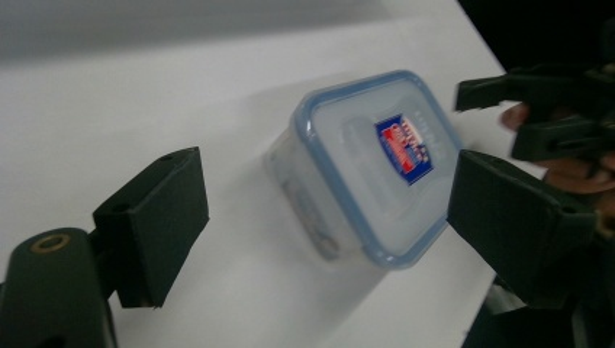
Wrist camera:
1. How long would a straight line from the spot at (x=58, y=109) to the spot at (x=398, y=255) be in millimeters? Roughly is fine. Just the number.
159
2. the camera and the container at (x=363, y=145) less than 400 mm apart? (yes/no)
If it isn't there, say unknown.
yes
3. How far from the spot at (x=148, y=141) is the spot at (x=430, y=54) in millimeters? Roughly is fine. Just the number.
326
